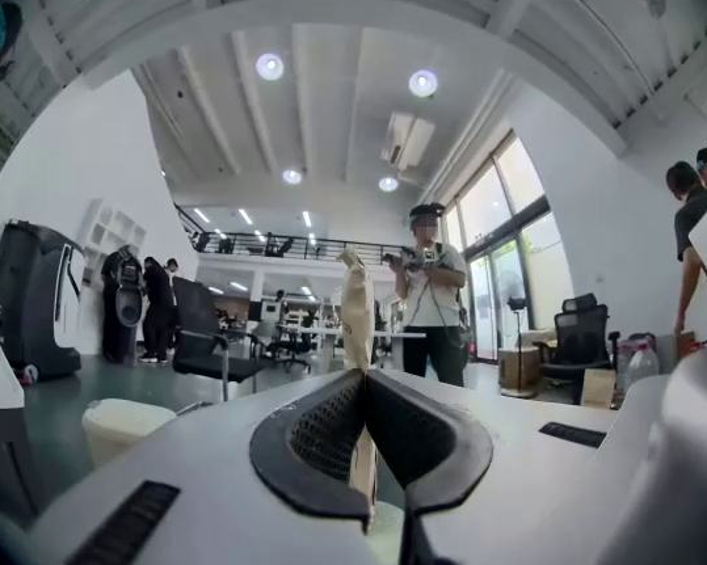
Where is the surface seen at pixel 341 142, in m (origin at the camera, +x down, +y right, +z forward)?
(-4.003, -0.357, 4.908)

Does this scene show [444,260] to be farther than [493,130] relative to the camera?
No

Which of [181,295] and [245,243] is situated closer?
[181,295]

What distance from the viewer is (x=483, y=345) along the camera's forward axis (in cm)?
369.2

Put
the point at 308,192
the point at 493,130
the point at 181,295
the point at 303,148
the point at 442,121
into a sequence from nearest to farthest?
the point at 181,295, the point at 493,130, the point at 442,121, the point at 303,148, the point at 308,192

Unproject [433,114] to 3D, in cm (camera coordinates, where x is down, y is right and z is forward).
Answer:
(-393.1, 186.3, 356.1)

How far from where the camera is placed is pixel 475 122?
9.452 feet

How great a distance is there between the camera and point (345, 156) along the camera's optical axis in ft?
17.742

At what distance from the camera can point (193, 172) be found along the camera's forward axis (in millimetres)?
5464

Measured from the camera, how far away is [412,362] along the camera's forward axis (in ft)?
4.060

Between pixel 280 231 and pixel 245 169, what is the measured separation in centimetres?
253.4

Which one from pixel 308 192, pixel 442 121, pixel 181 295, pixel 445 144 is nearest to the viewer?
pixel 181 295

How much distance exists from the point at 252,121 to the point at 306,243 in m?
3.995

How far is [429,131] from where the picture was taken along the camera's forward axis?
3.631 meters

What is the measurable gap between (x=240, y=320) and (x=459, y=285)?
25.696 ft

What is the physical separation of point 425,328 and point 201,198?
7876 millimetres

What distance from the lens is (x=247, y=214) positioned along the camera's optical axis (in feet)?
20.264

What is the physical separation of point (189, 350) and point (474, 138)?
557.2 cm

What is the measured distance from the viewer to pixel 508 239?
10.152ft

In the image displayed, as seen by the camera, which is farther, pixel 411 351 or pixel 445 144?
pixel 445 144

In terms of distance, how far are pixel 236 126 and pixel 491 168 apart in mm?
6701

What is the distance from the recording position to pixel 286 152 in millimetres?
5350

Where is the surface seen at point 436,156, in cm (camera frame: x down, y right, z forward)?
(-354.5, 232.2, 473.2)
